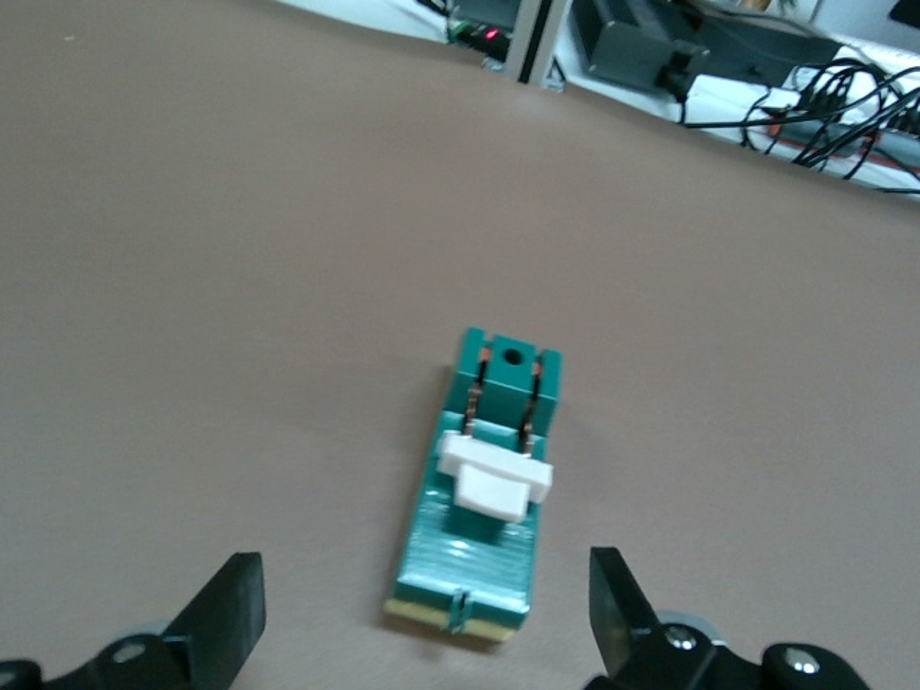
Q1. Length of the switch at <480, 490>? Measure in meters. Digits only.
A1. 0.106

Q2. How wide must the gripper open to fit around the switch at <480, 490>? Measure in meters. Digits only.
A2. 0.040

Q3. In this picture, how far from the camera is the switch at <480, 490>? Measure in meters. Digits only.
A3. 0.176

